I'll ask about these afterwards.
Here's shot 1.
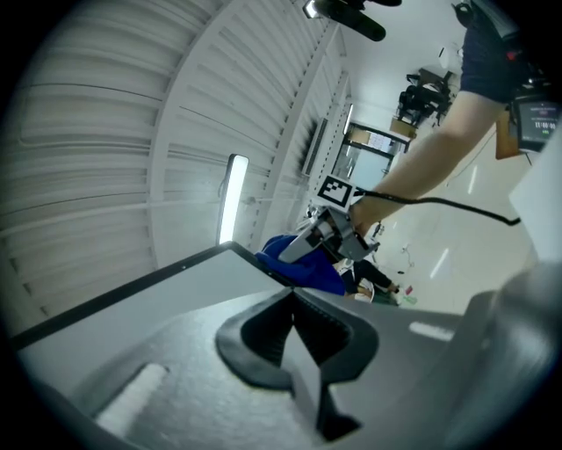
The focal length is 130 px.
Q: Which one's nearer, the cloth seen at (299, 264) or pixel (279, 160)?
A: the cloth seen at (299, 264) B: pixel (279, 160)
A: A: the cloth seen at (299, 264)
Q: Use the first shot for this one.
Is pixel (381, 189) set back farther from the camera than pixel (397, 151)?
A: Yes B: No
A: B: No
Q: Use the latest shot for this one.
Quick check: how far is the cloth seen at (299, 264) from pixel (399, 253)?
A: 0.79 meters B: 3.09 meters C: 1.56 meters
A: B: 3.09 meters
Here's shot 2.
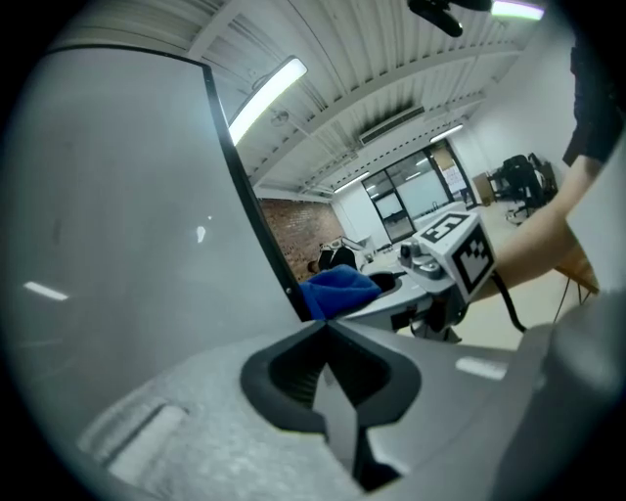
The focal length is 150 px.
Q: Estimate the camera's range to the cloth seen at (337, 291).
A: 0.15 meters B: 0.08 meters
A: A: 0.15 meters
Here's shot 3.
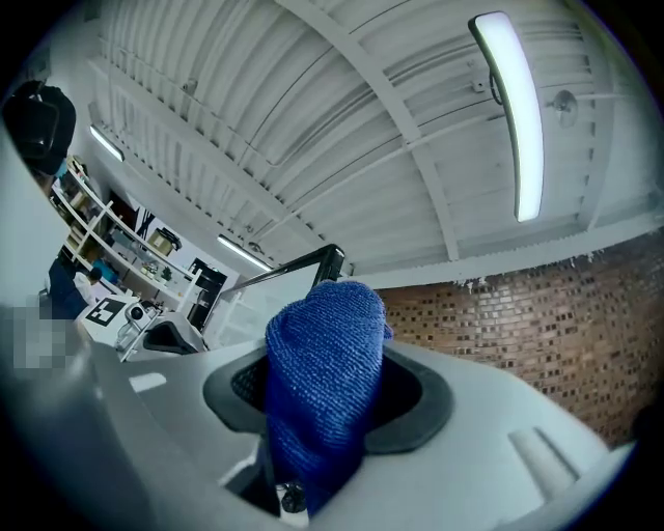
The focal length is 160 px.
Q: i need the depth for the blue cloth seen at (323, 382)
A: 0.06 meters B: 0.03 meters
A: A: 0.06 meters
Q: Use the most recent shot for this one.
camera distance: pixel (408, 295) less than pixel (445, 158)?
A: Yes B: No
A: B: No
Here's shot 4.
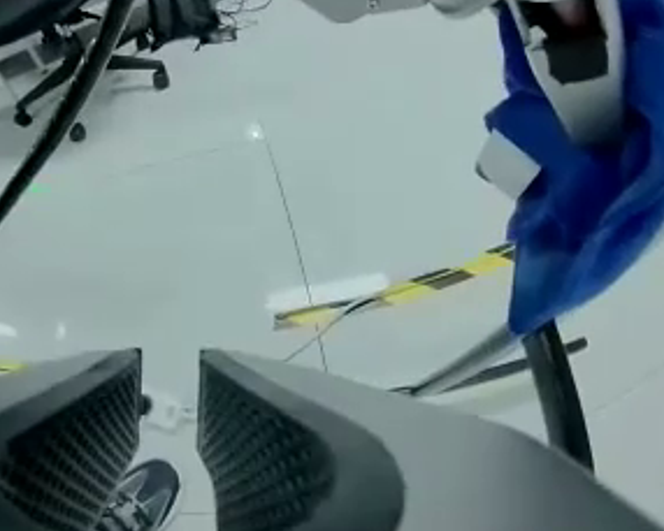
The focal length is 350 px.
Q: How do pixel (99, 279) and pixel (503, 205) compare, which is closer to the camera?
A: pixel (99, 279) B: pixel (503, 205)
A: A: pixel (99, 279)
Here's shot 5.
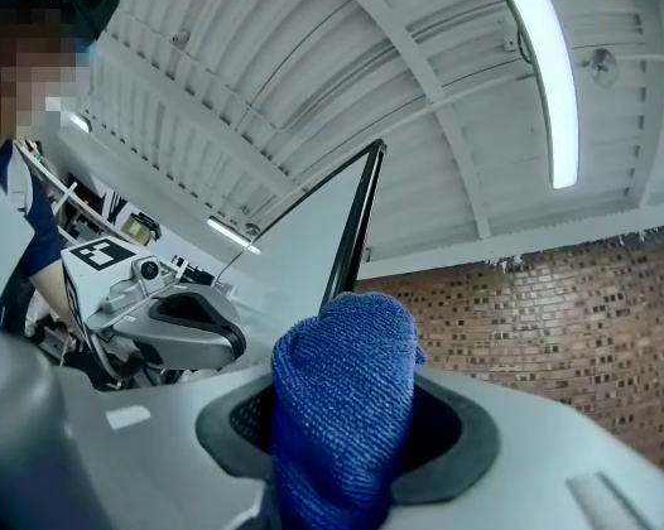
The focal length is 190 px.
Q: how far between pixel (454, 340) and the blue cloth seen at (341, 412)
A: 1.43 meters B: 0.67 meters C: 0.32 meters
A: A: 1.43 meters
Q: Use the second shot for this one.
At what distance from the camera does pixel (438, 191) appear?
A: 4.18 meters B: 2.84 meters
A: A: 4.18 meters
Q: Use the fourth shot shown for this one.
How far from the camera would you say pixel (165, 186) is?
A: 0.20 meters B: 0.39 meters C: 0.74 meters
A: C: 0.74 meters
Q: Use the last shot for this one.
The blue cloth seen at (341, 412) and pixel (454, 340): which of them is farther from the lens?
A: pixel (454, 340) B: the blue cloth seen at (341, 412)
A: A: pixel (454, 340)
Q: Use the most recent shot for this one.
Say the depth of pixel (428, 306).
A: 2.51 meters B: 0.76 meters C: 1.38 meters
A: C: 1.38 meters
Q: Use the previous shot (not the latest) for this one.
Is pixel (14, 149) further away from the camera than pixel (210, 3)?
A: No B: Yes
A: A: No
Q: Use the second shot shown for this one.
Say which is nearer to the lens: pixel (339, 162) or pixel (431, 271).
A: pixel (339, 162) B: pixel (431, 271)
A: B: pixel (431, 271)
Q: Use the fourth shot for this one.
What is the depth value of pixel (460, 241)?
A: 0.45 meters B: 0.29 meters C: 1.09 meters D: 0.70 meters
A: D: 0.70 meters
